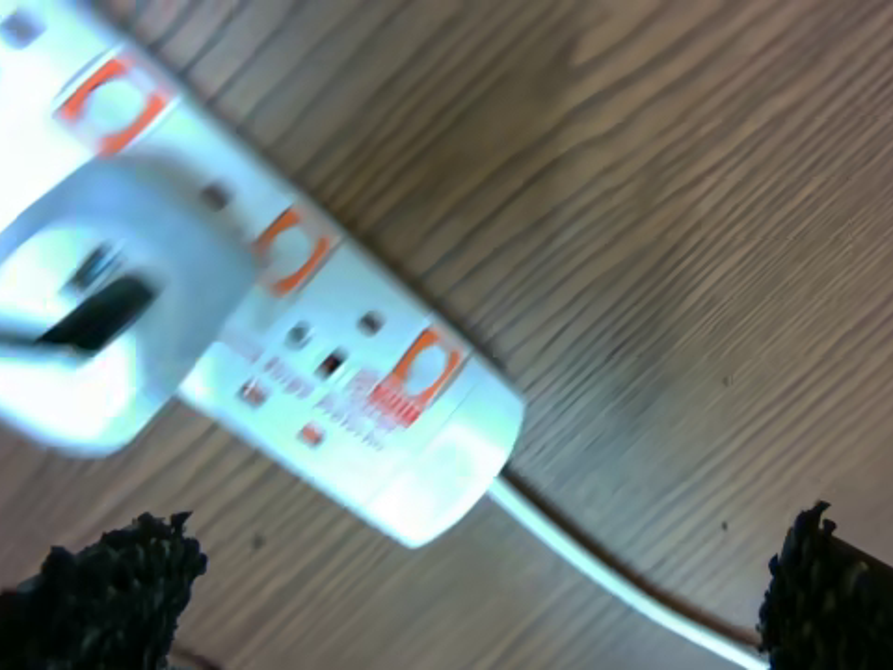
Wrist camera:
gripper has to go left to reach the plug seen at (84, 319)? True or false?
True.
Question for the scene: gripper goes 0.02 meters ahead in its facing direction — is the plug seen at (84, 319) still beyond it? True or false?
True.
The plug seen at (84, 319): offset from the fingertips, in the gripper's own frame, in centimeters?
8.5 centimeters left, then 2.1 centimeters up, then 4.4 centimeters forward.
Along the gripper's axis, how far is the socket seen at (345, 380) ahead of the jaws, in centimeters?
About 8.8 centimeters.
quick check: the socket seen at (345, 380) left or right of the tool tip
Left.
